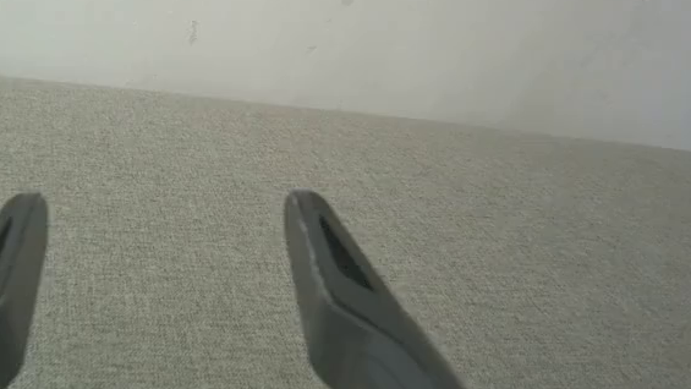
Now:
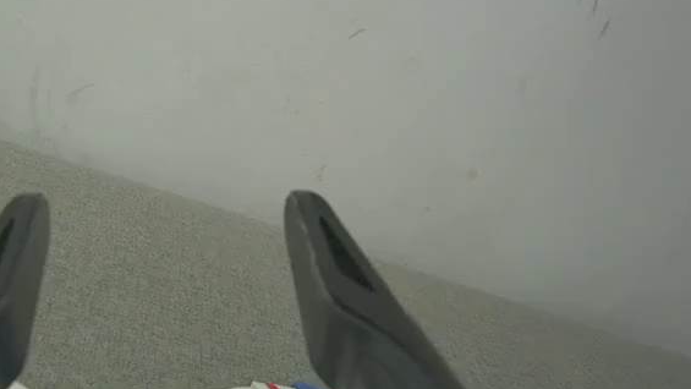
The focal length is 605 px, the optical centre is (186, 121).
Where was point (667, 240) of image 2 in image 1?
[546, 26]
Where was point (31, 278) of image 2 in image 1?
on the gripper
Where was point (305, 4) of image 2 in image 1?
out of view
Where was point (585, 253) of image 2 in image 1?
[471, 56]
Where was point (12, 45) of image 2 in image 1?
out of view
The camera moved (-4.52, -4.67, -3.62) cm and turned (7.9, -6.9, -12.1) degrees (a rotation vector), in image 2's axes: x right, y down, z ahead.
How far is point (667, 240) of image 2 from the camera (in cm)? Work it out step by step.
Same point in image 1: (546, 26)
Lens distortion: too large to triangulate
Depth ≈ 54.2 cm
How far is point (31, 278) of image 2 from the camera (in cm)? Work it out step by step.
Same point in image 1: it moves with the camera, so can't triangulate
Depth ≈ 9.2 cm
